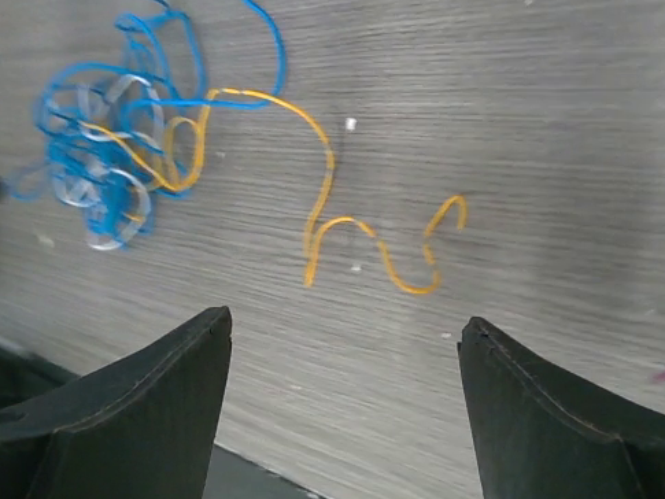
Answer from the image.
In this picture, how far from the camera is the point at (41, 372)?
I'd say 439 millimeters.
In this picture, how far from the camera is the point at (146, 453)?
I'd say 91 millimeters.
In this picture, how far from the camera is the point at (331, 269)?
I'd say 247 millimeters.
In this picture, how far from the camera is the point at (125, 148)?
I'd say 293 millimeters.
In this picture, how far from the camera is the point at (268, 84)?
I'd say 249 millimeters.
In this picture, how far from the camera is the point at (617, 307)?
I'd say 178 millimeters.
